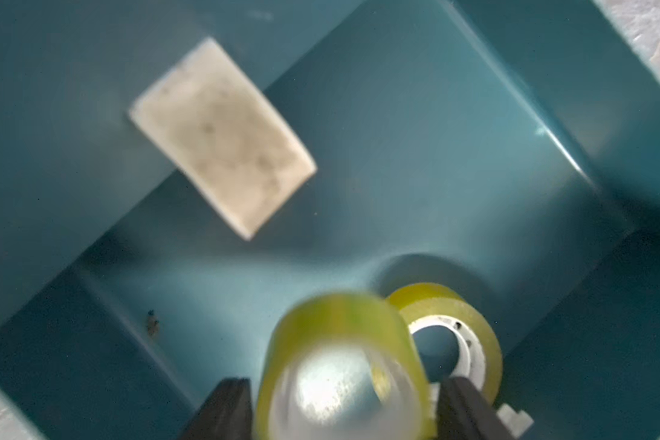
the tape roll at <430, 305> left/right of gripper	right
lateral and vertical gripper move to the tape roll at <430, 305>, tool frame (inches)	1 right, 1 down
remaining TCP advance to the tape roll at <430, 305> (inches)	2
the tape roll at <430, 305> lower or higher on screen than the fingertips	higher
